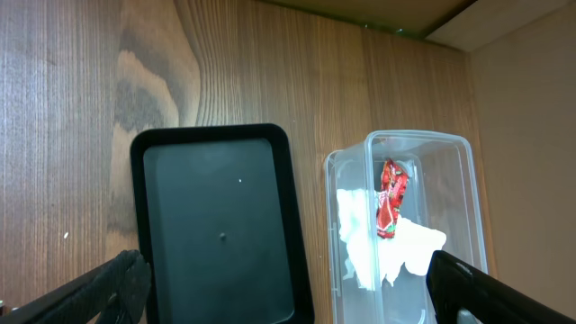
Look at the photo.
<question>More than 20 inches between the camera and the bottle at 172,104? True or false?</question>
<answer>No bottle in view, so I can't say.</answer>
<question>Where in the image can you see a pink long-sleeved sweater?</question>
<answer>I can't answer that: there isn't a pink long-sleeved sweater in the photo.</answer>
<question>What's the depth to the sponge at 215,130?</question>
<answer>I can't find the sponge in this picture.</answer>
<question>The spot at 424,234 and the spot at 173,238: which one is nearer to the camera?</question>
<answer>Looks like the spot at 173,238.</answer>
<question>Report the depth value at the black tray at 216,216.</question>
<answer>About 14.7 inches from the camera.</answer>
